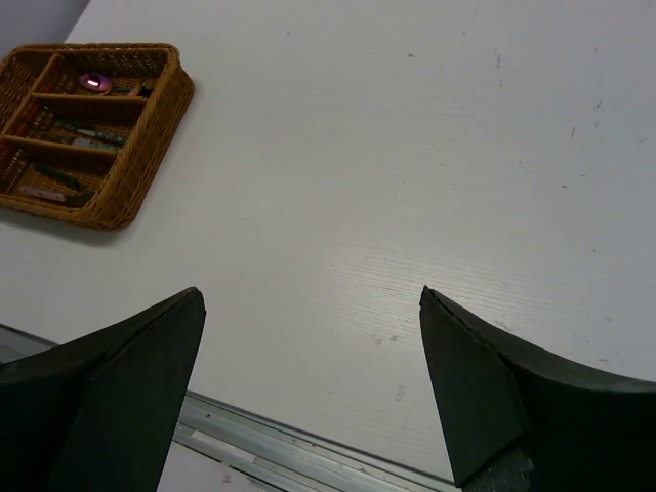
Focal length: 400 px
How far off is the spot at pixel 549,157 from whoever took this picture, in centimeters? Roughly is fine.
Approximately 42 cm.
which one is more distant the spot at pixel 486,399 or the spot at pixel 150,123
The spot at pixel 150,123.
Which is nearest the camera out of the spot at pixel 10,302 and the spot at pixel 614,51?
The spot at pixel 614,51.
distance camera the spot at pixel 340,160
Measure in centimeters. Roughly is fine.
Approximately 50 cm.
